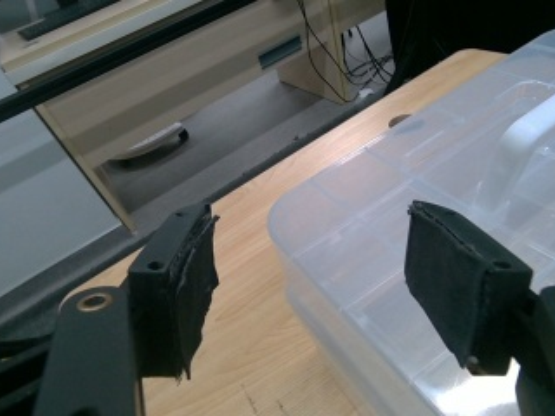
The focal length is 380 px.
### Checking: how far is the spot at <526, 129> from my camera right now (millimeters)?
around 163 mm

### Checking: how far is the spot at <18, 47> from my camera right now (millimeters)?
around 1195 mm

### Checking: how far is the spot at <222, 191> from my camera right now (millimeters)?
around 1588 mm

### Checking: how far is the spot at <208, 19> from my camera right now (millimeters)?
around 1024 mm

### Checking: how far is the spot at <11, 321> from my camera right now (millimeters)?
around 1342 mm

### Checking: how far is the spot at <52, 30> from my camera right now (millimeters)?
around 1256 mm

